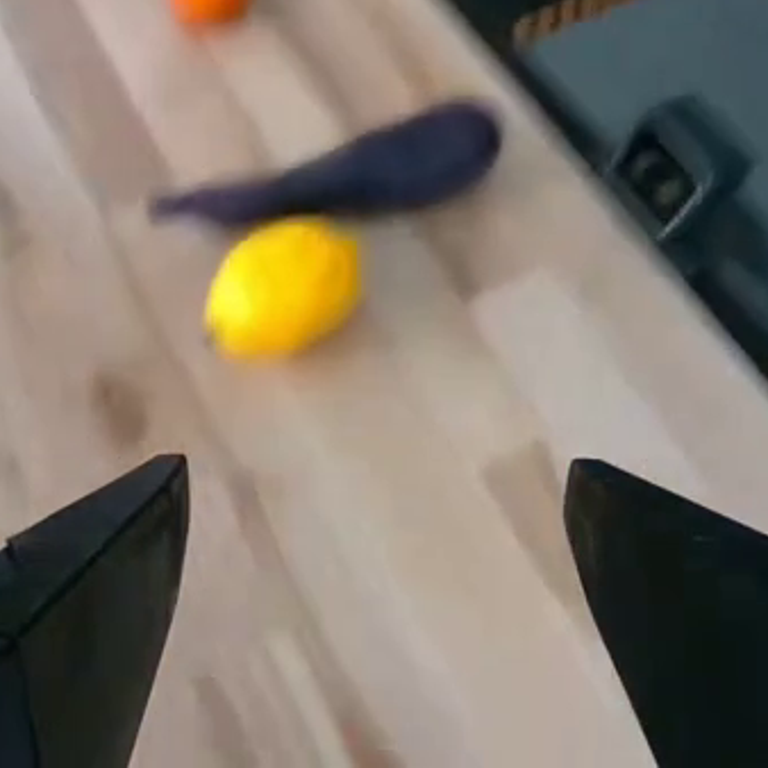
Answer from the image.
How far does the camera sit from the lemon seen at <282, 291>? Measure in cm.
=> 28.6 cm.
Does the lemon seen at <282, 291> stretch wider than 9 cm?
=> No.
